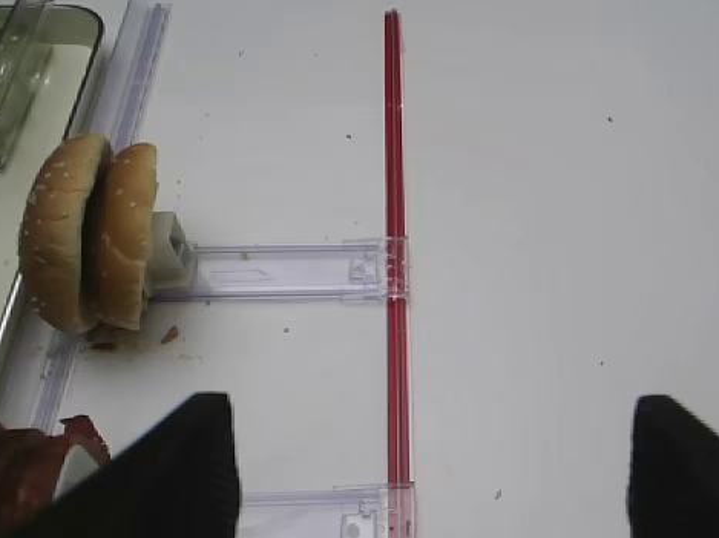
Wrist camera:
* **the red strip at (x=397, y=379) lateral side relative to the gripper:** left
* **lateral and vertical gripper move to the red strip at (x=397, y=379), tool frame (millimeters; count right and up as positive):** (-17, -124)
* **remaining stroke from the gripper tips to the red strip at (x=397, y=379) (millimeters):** 221
